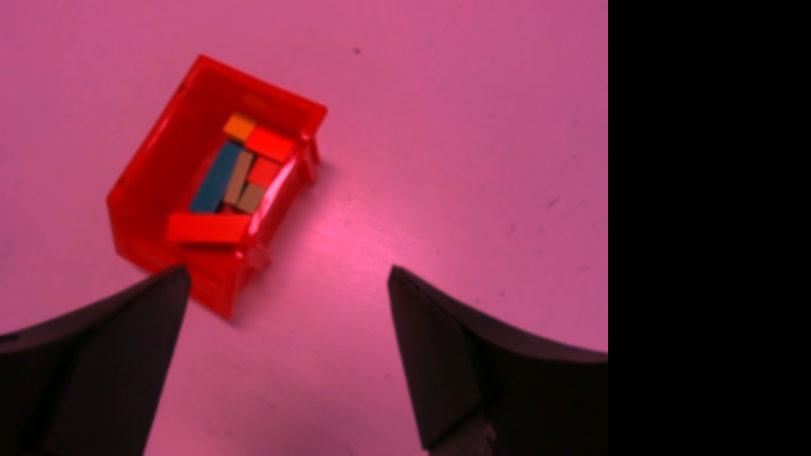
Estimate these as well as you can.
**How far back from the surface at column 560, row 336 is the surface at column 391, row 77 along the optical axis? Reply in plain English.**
Compared with the surface at column 560, row 336, the surface at column 391, row 77 is farther from the lens by 6.7 centimeters.

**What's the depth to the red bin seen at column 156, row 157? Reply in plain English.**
The red bin seen at column 156, row 157 appears at a camera distance of 30.1 centimeters.

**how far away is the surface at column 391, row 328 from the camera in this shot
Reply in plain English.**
In camera coordinates, the surface at column 391, row 328 has a depth of 31.4 centimeters.

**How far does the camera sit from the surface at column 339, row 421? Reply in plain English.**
The distance from the camera to the surface at column 339, row 421 is 30.2 centimeters.

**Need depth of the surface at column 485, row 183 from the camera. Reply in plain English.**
The surface at column 485, row 183 is at a depth of 33.2 centimeters.

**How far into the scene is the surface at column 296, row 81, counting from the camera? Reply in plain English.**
Along the camera's viewing axis, the surface at column 296, row 81 is 37.6 centimeters out.

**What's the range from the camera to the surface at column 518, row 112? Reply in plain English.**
The camera is separated from the surface at column 518, row 112 by 34.3 centimeters.

